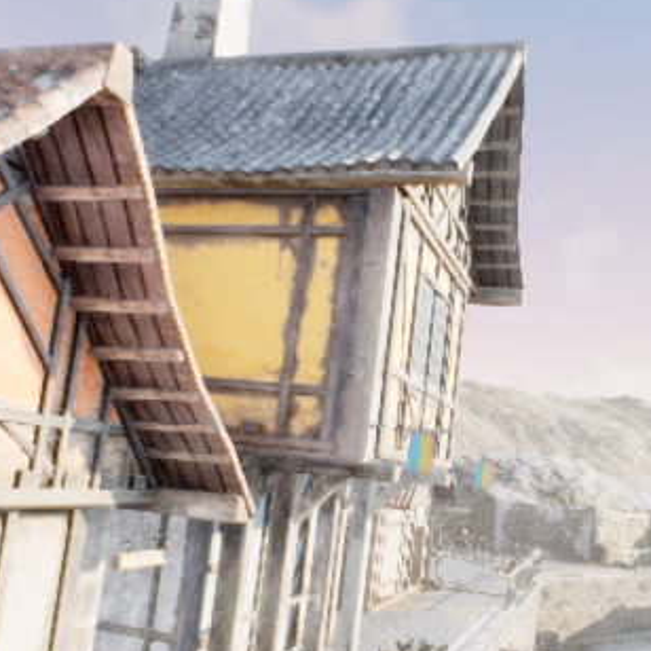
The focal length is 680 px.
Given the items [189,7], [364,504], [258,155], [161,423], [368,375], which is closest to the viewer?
[161,423]

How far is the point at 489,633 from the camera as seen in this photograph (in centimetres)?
1574

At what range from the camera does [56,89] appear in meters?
4.53

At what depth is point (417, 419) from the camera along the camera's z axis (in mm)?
8766

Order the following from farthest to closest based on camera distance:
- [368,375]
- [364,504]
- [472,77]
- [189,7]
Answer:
[189,7] > [364,504] > [472,77] > [368,375]

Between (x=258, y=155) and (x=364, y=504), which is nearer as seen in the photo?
(x=258, y=155)

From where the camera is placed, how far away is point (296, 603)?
1057 cm

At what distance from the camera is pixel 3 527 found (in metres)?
5.55

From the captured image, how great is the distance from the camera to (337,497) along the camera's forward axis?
1073cm

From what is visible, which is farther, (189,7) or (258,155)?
(189,7)

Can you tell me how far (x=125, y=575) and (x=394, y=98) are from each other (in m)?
6.96

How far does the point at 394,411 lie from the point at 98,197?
4.01m

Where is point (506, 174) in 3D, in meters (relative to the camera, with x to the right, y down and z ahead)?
(2.84, -2.31, 10.47)

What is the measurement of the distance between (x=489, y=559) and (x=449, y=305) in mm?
24213

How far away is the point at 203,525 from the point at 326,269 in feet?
11.1

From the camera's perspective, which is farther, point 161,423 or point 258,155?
point 258,155

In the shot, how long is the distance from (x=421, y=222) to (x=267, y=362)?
257 cm

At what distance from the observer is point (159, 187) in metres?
8.74

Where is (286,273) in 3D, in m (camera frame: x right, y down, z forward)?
(-0.38, -0.55, 7.99)

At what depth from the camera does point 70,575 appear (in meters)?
6.09

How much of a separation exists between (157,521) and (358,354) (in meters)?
3.37

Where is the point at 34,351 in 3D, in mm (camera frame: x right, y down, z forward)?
(-2125, 241, 5599)

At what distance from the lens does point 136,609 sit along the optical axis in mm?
8394
